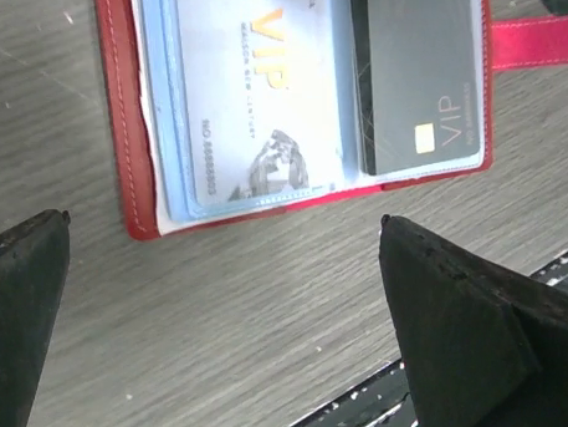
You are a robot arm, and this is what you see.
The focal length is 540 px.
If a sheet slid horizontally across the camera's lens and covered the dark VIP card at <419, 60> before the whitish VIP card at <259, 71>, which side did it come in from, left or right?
Right.
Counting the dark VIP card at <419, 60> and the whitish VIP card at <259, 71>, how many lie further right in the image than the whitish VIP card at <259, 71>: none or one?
One.
